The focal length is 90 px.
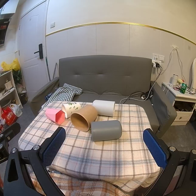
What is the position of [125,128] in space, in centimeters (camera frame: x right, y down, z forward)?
(11.2, 12.6, 35.8)

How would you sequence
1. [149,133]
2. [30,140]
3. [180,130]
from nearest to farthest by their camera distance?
[149,133], [30,140], [180,130]

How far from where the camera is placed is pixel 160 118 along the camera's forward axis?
0.626 meters

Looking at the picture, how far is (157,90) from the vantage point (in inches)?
31.42

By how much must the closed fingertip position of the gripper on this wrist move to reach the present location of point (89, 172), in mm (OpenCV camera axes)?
(-41, 172, 78)

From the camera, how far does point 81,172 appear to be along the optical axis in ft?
0.665

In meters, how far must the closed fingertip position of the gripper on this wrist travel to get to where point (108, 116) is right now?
0.313

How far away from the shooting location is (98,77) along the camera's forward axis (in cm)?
104.6

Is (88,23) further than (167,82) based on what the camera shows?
No

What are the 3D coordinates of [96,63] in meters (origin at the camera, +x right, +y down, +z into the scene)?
(-0.020, -0.387, 1.004)

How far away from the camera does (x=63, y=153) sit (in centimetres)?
26.2

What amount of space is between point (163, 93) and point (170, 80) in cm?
46.3

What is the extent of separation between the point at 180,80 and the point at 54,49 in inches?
72.18

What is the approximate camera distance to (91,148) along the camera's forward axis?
28.1 centimetres

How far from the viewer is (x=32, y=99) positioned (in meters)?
0.790

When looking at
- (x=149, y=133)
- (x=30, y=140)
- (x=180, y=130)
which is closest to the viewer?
(x=149, y=133)

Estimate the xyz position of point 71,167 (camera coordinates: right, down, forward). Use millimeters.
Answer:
(-87, 209, 217)

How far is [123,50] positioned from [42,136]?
1101mm

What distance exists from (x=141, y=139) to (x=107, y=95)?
78.5 cm

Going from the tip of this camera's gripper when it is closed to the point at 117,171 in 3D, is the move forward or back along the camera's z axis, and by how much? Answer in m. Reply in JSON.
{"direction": "forward", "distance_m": 0.076}

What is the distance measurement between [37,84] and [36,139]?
1558 millimetres

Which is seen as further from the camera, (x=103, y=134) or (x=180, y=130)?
(x=180, y=130)

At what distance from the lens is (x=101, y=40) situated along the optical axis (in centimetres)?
96.1

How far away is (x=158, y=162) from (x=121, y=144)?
25.8 cm

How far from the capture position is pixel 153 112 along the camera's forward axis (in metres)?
0.748

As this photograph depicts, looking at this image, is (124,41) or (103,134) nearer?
(103,134)

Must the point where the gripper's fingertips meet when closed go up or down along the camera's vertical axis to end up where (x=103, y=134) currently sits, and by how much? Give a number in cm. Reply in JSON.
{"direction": "down", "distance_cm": 7.6}
